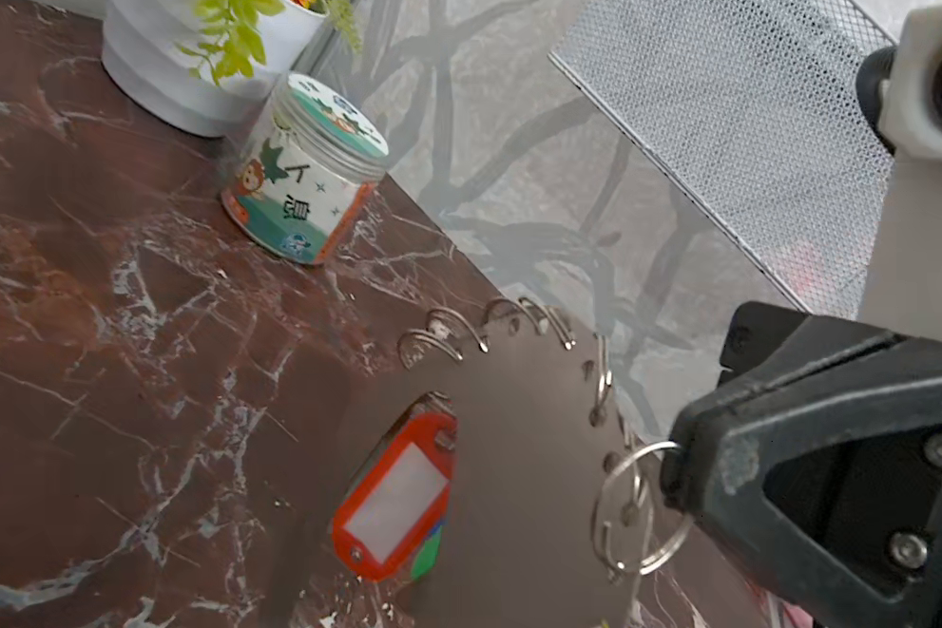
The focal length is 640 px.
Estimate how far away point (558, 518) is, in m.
0.11
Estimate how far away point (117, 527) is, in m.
0.23
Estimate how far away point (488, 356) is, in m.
0.13
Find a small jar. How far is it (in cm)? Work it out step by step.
Position in the image: (314, 165)
Edge pixels: (264, 246), (346, 99)
Size in the image = √((346 - 264)² + (246 - 99)²) = 168 px
True size ≈ 10.8 cm
Depth = focal length × true size / size in the image = 640 × 10.8 / 168 = 41.1 cm
